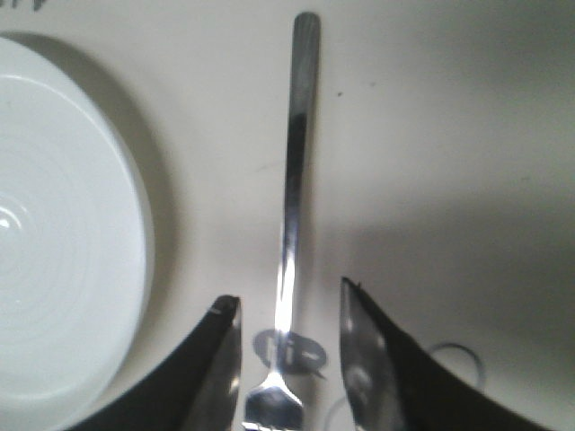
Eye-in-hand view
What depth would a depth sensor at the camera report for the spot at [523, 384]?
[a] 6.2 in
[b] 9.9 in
[a]

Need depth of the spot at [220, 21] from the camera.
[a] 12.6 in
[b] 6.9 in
[b]

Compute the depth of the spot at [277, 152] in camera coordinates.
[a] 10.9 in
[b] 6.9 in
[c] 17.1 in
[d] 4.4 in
[b]

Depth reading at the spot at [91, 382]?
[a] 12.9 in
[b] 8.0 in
[b]

